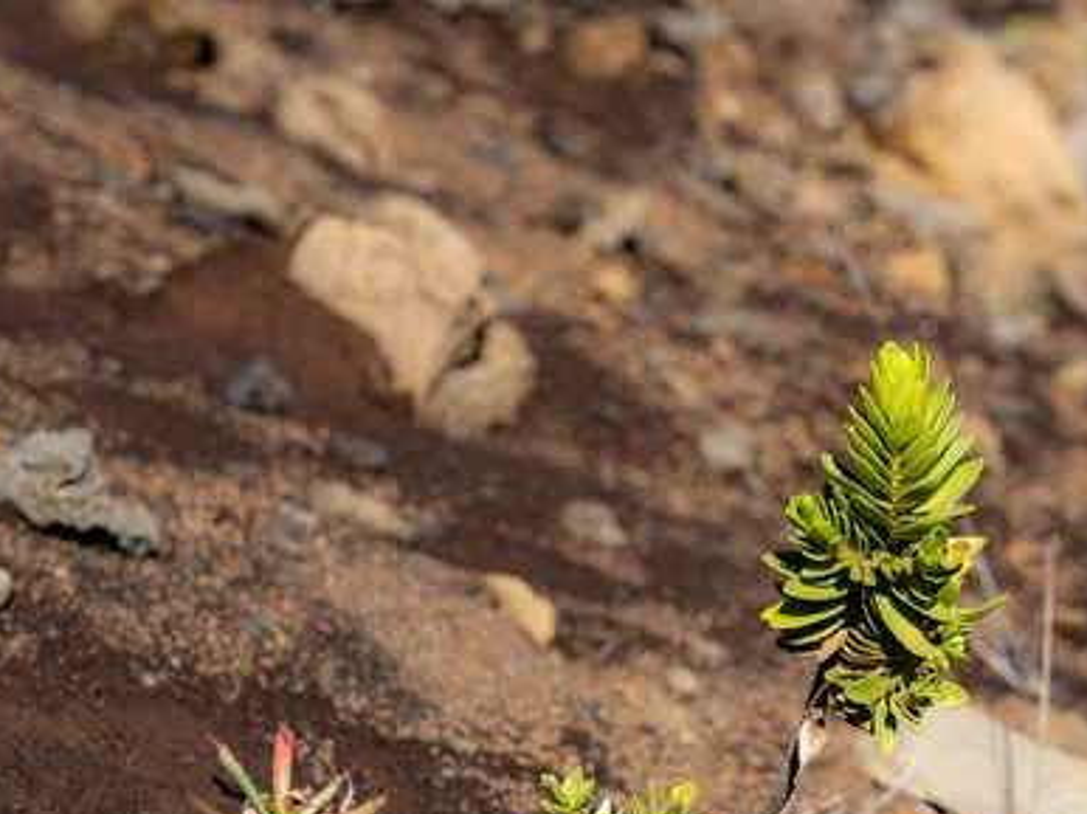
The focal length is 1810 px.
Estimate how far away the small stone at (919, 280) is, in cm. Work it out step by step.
Edge pixels: (877, 279), (952, 279)
True span ≈ 34.2 cm
Span in pixels = 952 − 877 = 75 px
Distance = focal length × true span / span in pixels = 1810 × 34.2 / 75 = 825.4 cm
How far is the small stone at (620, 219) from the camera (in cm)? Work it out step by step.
Edge pixels: (645, 187), (591, 248)
True span ≈ 34.3 cm
Span in pixels = √((645 − 591)² + (248 − 187)²) = 81 px
Distance = focal length × true span / span in pixels = 1810 × 34.3 / 81 = 766.5 cm
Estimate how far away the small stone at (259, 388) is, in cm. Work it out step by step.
Edge pixels: (225, 390), (293, 390)
True span ≈ 21.1 cm
Span in pixels = 293 − 225 = 68 px
Distance = focal length × true span / span in pixels = 1810 × 21.1 / 68 = 561.6 cm
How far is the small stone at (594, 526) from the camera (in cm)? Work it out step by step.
Edge pixels: (561, 512), (629, 538)
True span ≈ 23.8 cm
Span in pixels = √((629 − 561)² + (538 − 512)²) = 73 px
Distance = focal length × true span / span in pixels = 1810 × 23.8 / 73 = 590.1 cm
